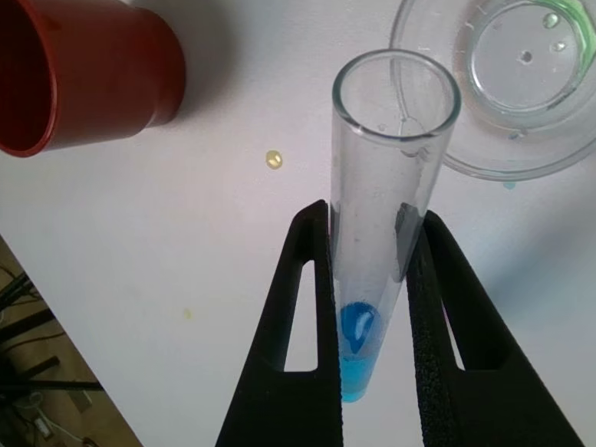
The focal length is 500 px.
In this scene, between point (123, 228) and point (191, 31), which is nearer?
point (191, 31)

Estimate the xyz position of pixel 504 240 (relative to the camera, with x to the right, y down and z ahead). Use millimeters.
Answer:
(98, 8, 228)

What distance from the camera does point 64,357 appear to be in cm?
204.6

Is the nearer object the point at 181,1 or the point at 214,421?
the point at 181,1

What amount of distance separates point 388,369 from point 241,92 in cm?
18.0

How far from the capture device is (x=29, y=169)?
41.6 centimetres

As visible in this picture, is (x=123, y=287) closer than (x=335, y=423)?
No

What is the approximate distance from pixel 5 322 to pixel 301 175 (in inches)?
86.74

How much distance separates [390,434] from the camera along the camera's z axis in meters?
0.292

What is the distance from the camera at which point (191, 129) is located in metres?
0.313

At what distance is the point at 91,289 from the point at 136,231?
0.087 metres

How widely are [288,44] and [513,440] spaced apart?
235mm

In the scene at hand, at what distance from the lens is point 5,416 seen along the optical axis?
247.6 cm

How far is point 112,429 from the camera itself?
2.034 meters

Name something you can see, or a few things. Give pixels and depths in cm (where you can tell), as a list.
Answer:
- little blue liquid [357,347]
- dark red cup [70,70]: 23.3 cm

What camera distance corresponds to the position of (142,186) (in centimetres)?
35.1

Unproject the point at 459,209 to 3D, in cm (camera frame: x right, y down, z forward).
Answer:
(7.8, -0.7, 23.6)

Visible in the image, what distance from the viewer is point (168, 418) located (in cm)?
40.7
